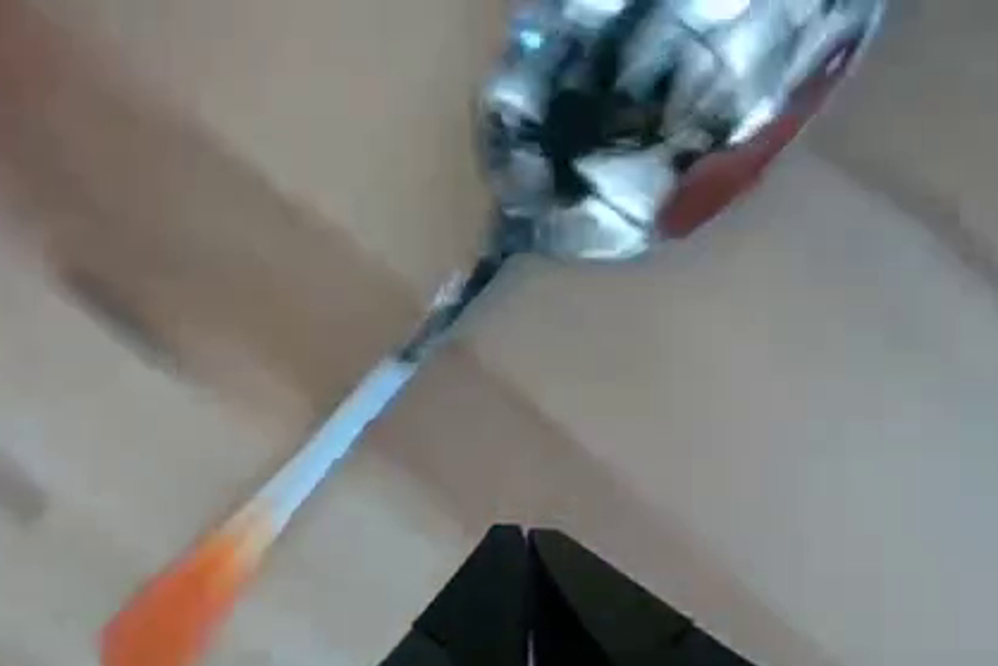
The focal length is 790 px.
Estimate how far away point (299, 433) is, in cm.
15.8
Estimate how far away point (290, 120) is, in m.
0.136
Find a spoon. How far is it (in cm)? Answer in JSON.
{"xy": [650, 94], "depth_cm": 11.1}
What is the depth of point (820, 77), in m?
0.112
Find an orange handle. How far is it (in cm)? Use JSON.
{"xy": [158, 633], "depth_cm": 18.4}
